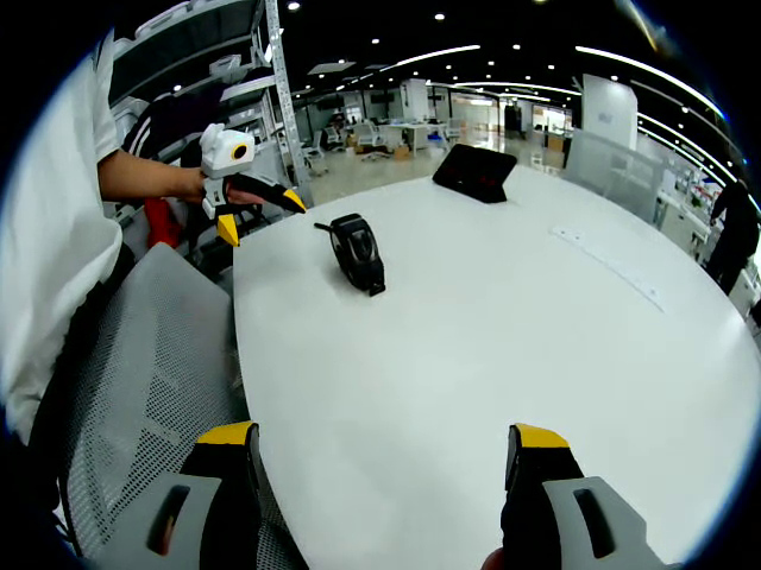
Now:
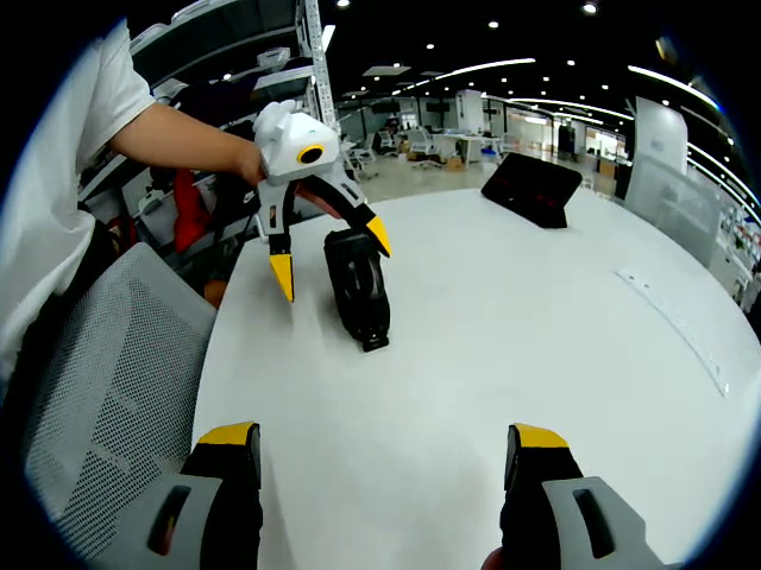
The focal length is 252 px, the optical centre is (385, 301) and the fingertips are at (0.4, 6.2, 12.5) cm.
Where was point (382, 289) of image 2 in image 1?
[377, 253]
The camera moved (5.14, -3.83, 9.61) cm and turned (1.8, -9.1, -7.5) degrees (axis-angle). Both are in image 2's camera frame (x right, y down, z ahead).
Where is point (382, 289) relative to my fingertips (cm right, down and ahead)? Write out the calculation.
Match in image 1: (377, 253)
Lens distortion: small
Corrected for the turn = (377, 253) rotated by (-1.8, 9.1, 7.5) degrees = (423, 263)
Shift in x = 423 − 382 = 41 px
Pixels from centre = 423 − 385 = 38 px
Depth = (focal length × move right − pixels from centre × move ahead) / shift = (252 × 5.14 − 38 × 9.61) / 41 = (1295.28 − 365.18) / 41 = 930.1 / 41 = 22.7 cm
Right of the camera = (x − centre x) × depth / focal length = (382 − 385) × 22.7 / 252 = -0.3 cm
Down from the camera = (y − centre y) × depth / focal length = (289 − 301) × 22.7 / 252 = -1.1 cm
Offset = (right, down, depth) − fingertips = (-0.3, -1.1, 22.7) − (0.4, 6.2, 12.5) = (-0.7, -7.3, 10.2) cm
Would closing now pinch that exact spot? no
